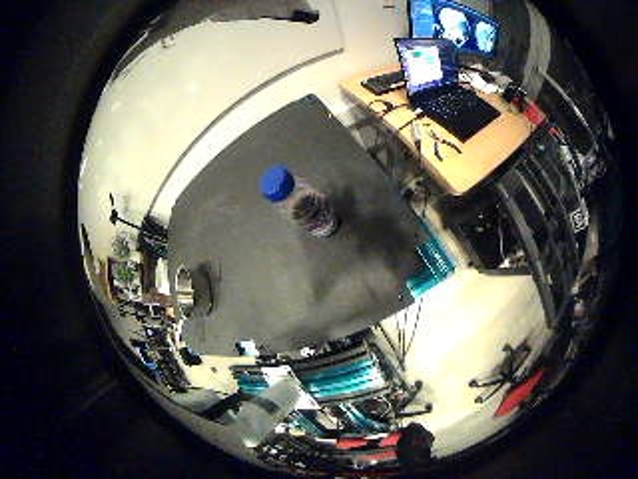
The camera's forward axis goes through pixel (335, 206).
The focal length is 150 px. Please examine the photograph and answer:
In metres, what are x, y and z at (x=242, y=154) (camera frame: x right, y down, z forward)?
(-0.450, -0.222, 0.572)

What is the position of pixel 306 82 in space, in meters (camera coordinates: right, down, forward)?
(-0.191, -0.595, 0.606)

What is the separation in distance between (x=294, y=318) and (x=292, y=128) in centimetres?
61.0

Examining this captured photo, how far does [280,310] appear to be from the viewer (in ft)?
0.96

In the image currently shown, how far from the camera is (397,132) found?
42.8 cm

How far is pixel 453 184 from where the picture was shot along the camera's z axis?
0.33 metres

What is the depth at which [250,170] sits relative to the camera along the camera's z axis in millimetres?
505

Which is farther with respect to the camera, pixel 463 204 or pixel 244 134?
pixel 463 204

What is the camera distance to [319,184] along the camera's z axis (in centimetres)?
39.3

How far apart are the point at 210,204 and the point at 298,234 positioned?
474 millimetres

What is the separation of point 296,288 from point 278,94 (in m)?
0.81

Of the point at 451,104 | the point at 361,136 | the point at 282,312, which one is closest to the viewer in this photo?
the point at 282,312

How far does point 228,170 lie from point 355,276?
2.163 ft

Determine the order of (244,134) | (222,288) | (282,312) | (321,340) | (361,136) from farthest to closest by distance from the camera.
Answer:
(361,136) > (244,134) > (222,288) > (282,312) > (321,340)

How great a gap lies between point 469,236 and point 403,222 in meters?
0.76

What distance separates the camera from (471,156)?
13.62 inches

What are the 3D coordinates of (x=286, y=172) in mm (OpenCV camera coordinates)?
(-67, -37, 165)

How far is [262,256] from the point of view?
14.01 inches

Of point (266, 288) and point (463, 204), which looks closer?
point (266, 288)

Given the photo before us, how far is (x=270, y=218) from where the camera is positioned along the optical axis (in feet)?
1.29

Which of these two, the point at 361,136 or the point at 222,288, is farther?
the point at 361,136

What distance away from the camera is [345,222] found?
0.34m

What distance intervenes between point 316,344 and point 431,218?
1033mm
